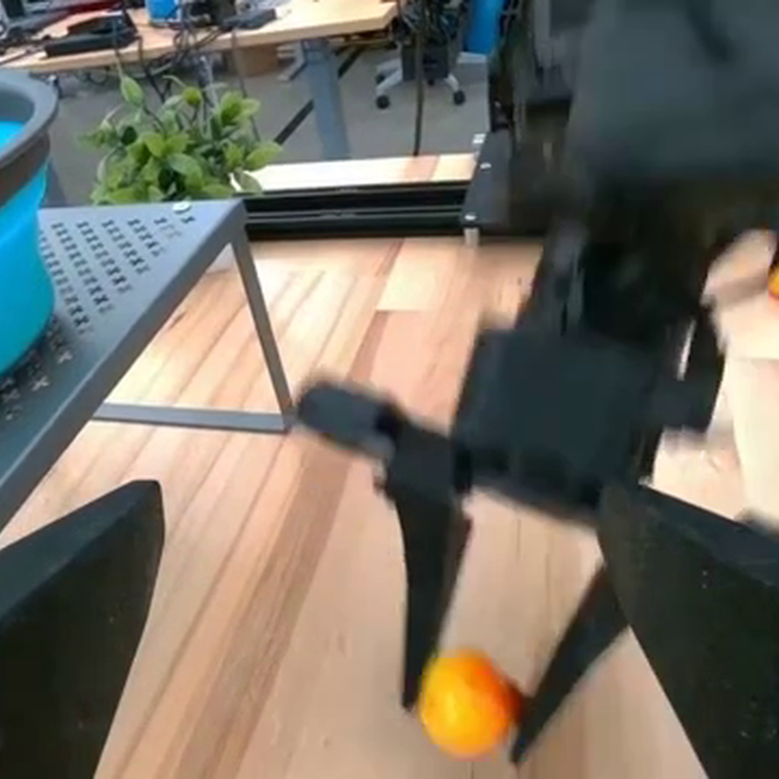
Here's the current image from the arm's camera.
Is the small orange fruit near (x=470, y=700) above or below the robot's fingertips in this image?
The small orange fruit near (x=470, y=700) appears below the robot's fingertips in the image.
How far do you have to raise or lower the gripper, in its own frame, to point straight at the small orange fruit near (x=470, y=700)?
You'd move 116 millimetres down.
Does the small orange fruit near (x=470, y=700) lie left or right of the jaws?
Right, as far as I can tell.
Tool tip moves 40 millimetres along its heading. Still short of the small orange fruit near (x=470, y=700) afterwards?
Yes
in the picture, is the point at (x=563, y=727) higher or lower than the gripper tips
In the picture, the point at (x=563, y=727) appears lower than the gripper tips.
